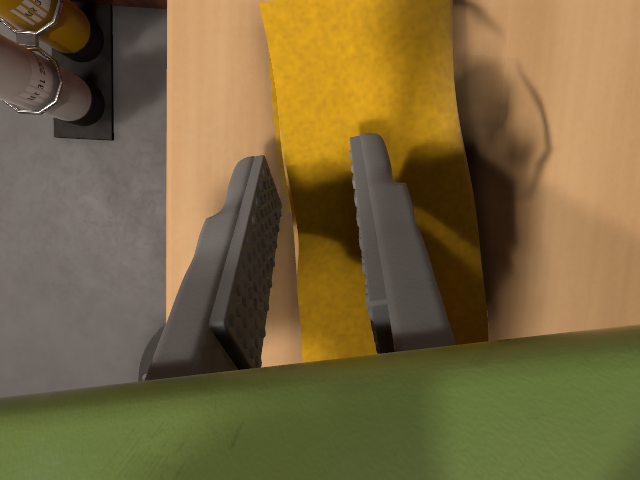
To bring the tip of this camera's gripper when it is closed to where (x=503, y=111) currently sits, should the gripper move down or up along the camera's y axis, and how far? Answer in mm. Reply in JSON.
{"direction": "up", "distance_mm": 22}

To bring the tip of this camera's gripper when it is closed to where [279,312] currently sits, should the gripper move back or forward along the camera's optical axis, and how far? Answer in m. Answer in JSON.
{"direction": "forward", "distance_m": 0.022}

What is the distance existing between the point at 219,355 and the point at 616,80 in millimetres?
191

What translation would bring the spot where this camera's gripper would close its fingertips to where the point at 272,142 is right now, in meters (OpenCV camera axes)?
(-0.018, -0.008, 0.015)

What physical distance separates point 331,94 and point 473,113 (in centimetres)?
6.1

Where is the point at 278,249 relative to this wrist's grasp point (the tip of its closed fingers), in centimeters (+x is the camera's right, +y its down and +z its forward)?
(-1.6, 3.7, 1.9)

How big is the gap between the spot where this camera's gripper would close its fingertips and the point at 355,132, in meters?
0.020

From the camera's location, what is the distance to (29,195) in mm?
1010

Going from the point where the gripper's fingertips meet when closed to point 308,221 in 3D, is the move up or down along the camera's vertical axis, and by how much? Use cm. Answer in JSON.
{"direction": "down", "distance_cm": 2.5}

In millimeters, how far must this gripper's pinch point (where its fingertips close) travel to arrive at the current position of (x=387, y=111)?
34

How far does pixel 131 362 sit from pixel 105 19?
0.916m

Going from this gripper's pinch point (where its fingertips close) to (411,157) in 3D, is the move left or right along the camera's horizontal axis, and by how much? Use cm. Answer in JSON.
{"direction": "right", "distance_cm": 3.8}

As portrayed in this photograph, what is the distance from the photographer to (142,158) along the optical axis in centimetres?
101.0

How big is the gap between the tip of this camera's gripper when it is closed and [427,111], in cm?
4.7

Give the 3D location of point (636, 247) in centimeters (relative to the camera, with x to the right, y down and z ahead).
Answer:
(14.1, 0.3, 16.7)

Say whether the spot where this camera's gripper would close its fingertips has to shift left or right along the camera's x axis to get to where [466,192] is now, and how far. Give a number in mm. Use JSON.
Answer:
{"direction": "right", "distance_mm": 60}

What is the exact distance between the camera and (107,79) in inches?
38.38

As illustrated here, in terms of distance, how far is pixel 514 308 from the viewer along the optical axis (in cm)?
16.8

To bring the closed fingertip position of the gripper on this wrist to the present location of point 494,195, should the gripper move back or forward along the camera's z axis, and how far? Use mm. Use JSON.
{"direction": "forward", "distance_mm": 20}

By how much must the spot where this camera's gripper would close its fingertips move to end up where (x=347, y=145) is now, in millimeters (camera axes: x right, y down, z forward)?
(13, -5, 6)
